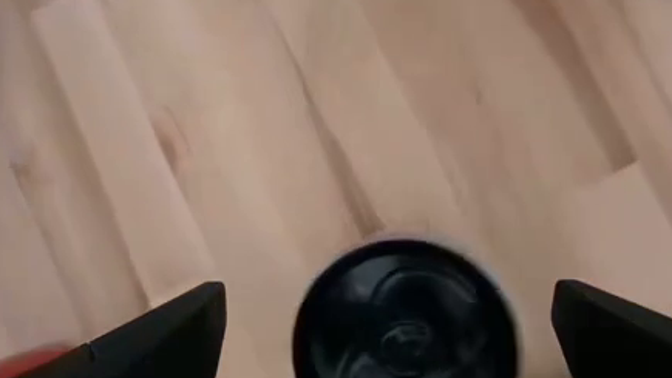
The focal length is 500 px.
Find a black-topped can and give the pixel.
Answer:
[402, 340]

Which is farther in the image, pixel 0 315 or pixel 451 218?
pixel 0 315

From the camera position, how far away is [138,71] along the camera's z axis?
0.993 ft

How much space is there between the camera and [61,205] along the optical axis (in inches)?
12.02

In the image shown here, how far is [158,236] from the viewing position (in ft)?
0.969

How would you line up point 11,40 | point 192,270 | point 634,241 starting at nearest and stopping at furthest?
point 634,241 < point 192,270 < point 11,40

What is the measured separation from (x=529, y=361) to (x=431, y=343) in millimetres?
54

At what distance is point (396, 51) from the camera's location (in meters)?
0.281

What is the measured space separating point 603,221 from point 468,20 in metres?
0.130

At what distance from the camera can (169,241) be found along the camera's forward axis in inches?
11.58

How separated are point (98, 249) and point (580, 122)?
0.928 ft

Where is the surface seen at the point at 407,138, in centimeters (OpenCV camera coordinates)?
(3.9, -2.8, 27.8)

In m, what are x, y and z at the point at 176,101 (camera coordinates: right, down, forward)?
(-0.093, -0.051, 0.298)

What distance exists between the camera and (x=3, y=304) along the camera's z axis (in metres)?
0.307

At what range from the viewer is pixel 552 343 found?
0.261 metres

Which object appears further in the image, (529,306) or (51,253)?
(51,253)

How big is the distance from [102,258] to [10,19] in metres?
0.159

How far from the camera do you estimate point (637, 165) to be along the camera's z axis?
26.0 cm
